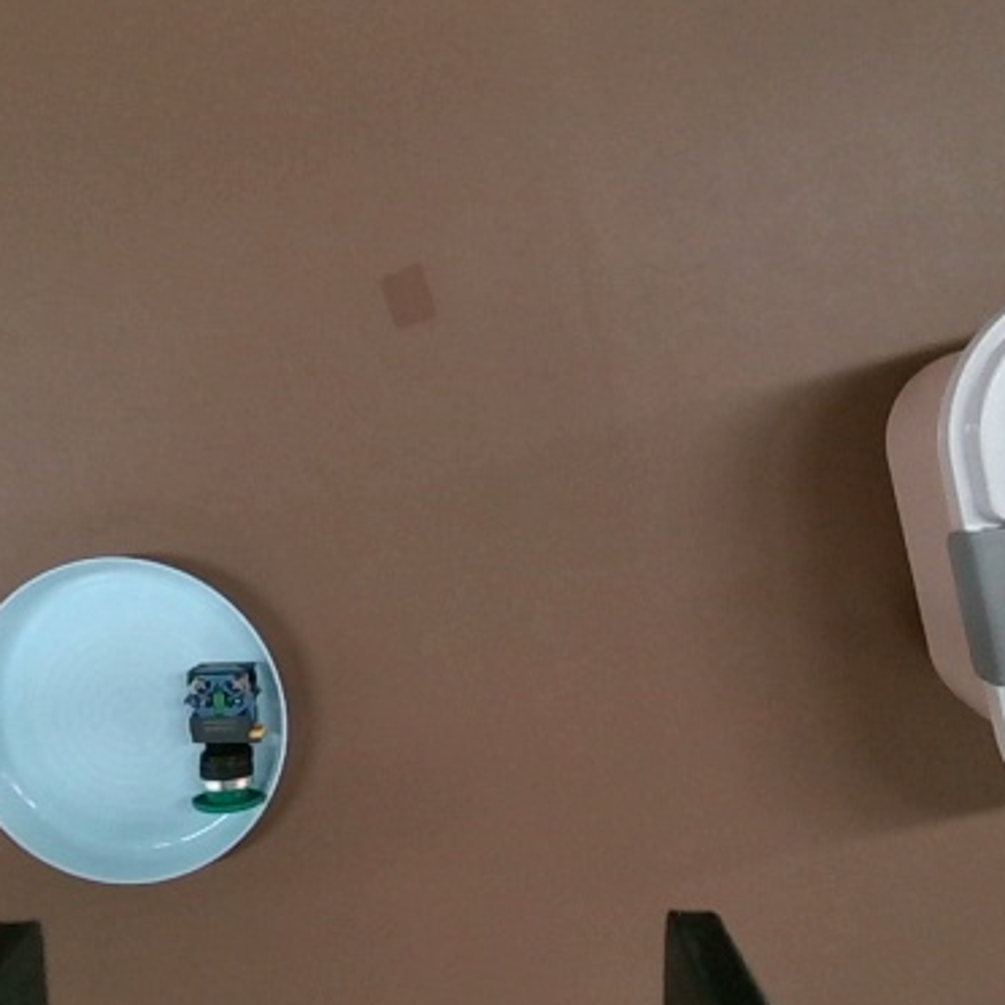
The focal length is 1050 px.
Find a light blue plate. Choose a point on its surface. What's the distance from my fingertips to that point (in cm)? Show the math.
Where the fingertips would meet: pixel (361, 934), depth ≈ 16.4 cm
Light blue plate: pixel (74, 722), depth ≈ 59.5 cm
Ahead = object depth − fingertip depth = 59.5 − 16.4 = 43.1 cm
Right of the fingertips ≈ -19.1 cm
Down from the fingertips ≈ 4.3 cm
Straight-line distance = √(ahead² + right² + down²) = √(43.1² + (-19.1)² + 4.3²) = 47.3 cm
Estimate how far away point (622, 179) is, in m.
0.553
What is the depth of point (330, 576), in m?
0.582
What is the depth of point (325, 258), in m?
0.564
